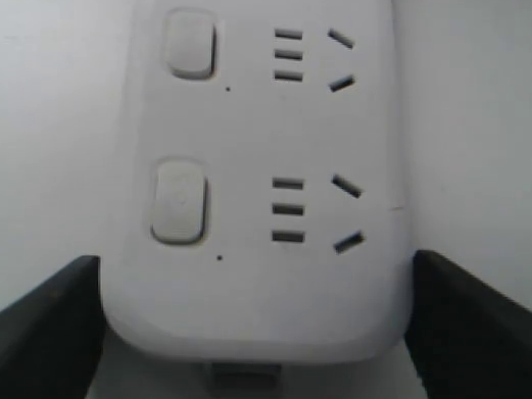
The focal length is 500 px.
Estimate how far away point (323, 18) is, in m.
0.136
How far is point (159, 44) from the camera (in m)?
0.127
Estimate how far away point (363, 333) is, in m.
0.109
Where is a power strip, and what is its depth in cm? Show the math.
Pixel: (268, 135)
Edges: (117, 158), (400, 158)
Size in pixels = 400 - 117 = 283 px
Real size: about 6.9 cm
Depth = focal length * real size / size in pixels = 500 * 6.9 / 283 = 12.2 cm
